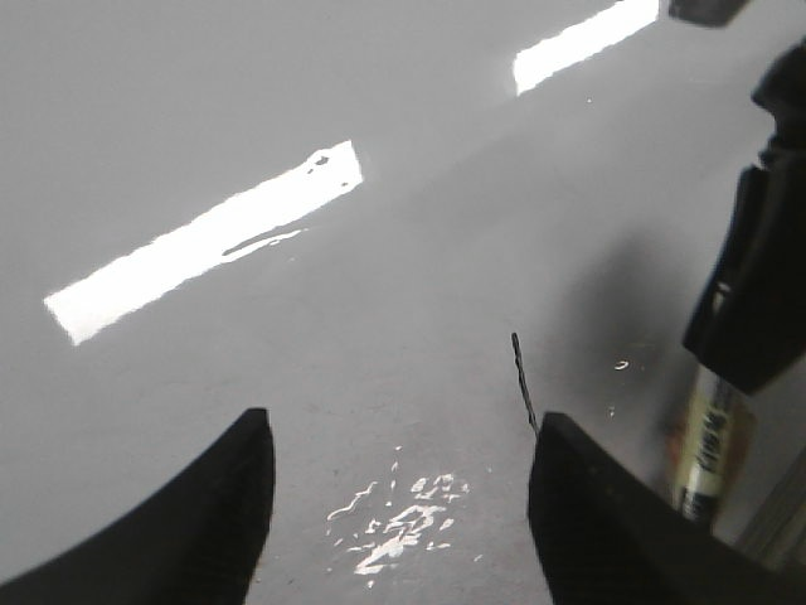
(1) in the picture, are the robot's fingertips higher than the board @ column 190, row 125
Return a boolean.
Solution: False
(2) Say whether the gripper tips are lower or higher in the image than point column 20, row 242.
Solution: Lower
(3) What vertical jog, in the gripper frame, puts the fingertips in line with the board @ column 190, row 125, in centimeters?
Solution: Up 3.9 centimeters
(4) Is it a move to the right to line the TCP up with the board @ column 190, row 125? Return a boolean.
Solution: False
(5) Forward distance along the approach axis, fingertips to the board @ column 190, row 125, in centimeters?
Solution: Approx. 17.6 centimeters
